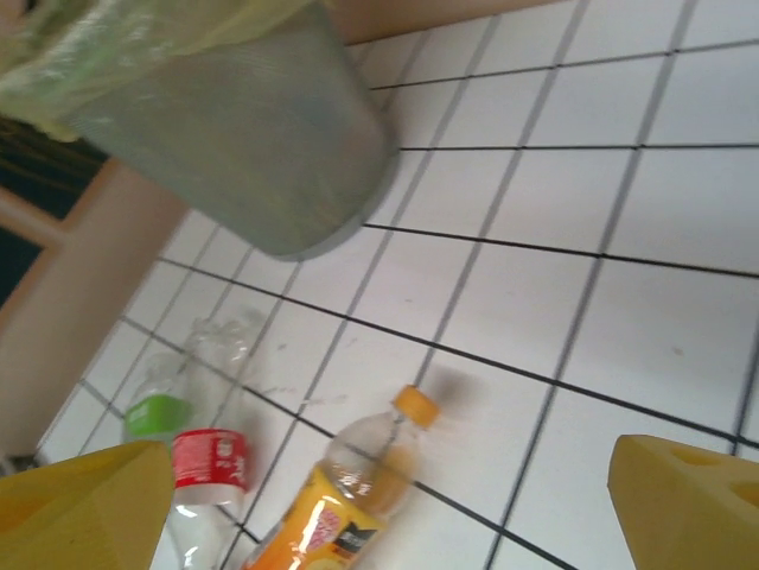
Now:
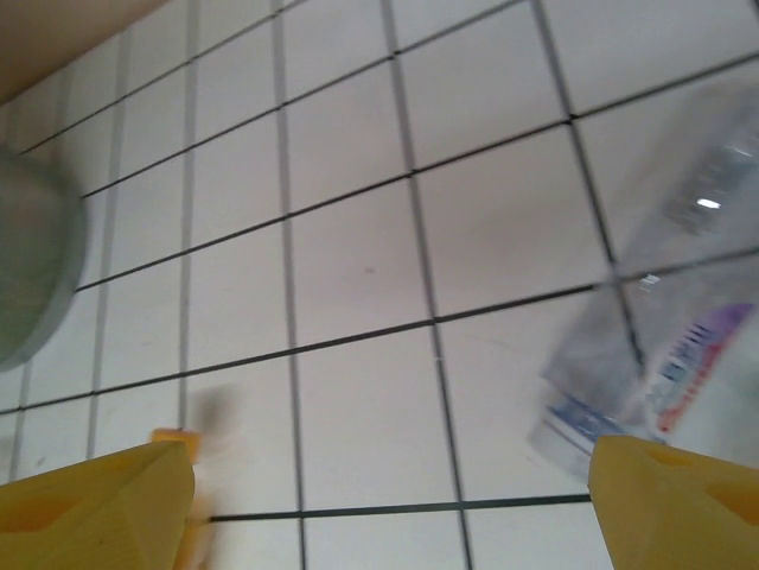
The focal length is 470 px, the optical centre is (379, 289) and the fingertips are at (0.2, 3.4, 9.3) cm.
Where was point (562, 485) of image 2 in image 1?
out of view
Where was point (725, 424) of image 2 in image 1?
out of view
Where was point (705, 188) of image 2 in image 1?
out of view
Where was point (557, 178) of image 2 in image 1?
out of view
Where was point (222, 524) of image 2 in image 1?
[422, 493]
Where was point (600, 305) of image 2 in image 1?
out of view
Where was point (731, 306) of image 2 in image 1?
out of view
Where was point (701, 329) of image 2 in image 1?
out of view
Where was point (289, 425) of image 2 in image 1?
[523, 446]
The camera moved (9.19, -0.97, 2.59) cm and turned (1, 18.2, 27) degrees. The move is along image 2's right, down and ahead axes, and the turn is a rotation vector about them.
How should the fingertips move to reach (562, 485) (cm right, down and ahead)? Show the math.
Match in image 1: out of view, so can't triangulate
Depth by eye: about 22.6 cm
Right of the camera = (x - centre x) * depth / focal length = (562 - 379) * 22.6 / 470 = 8.8 cm
Down from the camera = (y - centre y) * depth / focal length = (485 - 289) * 22.6 / 470 = 9.4 cm
From the fingertips = (right, down, depth) - fingertips = (8.8, 9.4, 22.6) - (0.2, 3.4, 9.3) = (8.6, 6.0, 13.3) cm
Would closing now pinch that exact spot? no
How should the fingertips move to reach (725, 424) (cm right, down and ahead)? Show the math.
Match in image 1: out of view, so can't triangulate
Depth by eye: about 20.5 cm
Right of the camera: about 15.3 cm
Down from the camera: about 5.9 cm
From the fingertips = (right, down, depth) - fingertips = (15.3, 5.9, 20.5) - (0.2, 3.4, 9.3) = (15.1, 2.5, 11.2) cm
Would closing now pinch that exact spot? no
